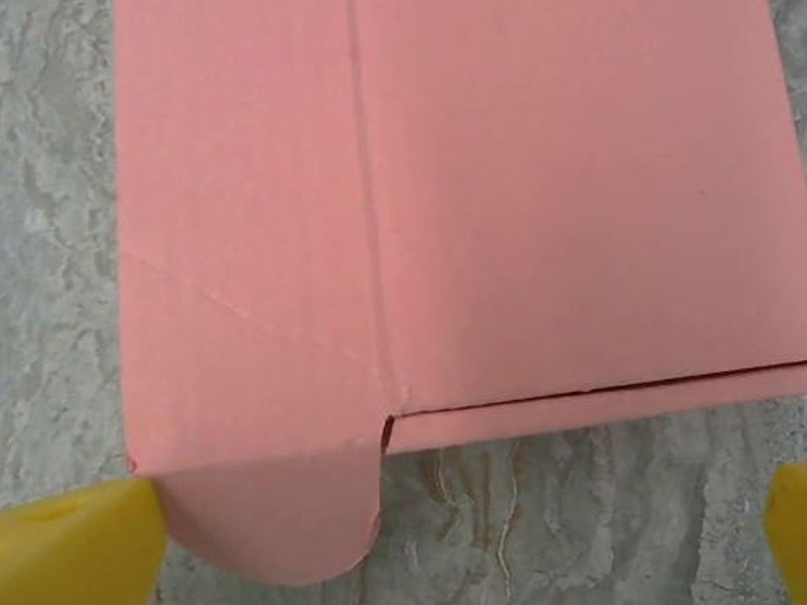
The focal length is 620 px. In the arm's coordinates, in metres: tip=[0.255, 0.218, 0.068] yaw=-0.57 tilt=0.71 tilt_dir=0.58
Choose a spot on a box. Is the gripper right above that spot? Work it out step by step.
Box: pixel (469, 155)
Where the gripper would land: (385, 462)
Offset right in the image ≈ 0.002 m
Offset up in the image ≈ 0.056 m
Image right, in the arm's axes = (cos(yaw), sin(yaw)) = (cos(-0.57), sin(-0.57)) = (0.842, -0.540)
Image up, in the arm's axes = (-sin(yaw), cos(yaw)) = (0.540, 0.842)
Move = offset right × image right + offset up × image up = 0.002 × (0.842, -0.540) + 0.056 × (0.540, 0.842) = (0.032, 0.046) m
New position = tip + move = (0.255, 0.218) + (0.032, 0.046) = (0.287, 0.264) m
Length of the move = √(0.032² + 0.046²) = 0.056 m
Lined up (within 0.02 m)? 0.056 ≥ 0.02, so no
